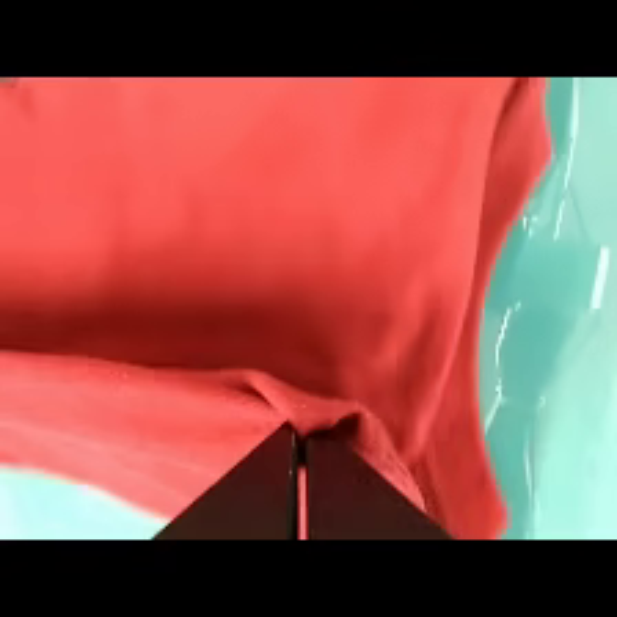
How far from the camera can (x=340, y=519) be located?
11.1cm

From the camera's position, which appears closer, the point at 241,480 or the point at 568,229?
the point at 241,480

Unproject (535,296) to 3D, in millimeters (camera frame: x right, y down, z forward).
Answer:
(108, -19, 256)

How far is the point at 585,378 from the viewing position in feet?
0.861

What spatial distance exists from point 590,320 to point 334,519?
189mm

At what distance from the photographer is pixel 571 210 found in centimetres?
24.2

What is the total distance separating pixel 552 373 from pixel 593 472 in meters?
0.049

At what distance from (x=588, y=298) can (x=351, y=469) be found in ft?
0.554

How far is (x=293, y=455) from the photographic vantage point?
143 millimetres

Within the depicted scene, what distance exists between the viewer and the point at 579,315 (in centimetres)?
25.4

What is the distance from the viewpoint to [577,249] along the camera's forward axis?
246 millimetres

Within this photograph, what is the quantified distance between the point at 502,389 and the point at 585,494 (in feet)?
0.197

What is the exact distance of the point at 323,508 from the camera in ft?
0.379

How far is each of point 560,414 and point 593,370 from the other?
2.3 centimetres

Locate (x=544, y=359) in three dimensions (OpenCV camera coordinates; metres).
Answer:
(0.115, 0.007, 0.264)

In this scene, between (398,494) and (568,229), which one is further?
(568,229)

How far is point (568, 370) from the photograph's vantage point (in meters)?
0.263

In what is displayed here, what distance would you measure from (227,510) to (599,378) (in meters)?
0.206

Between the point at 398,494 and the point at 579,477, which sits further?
the point at 579,477

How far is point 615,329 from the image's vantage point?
25.2 centimetres

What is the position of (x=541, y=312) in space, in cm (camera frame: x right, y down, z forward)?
(11.1, -1.2, 25.8)
